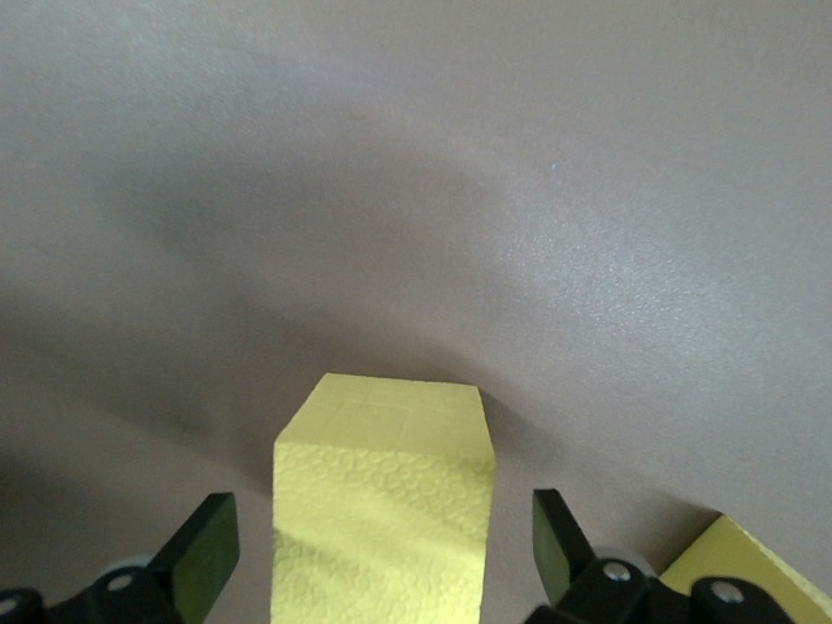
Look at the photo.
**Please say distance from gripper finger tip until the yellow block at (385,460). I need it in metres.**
Around 0.04 m.

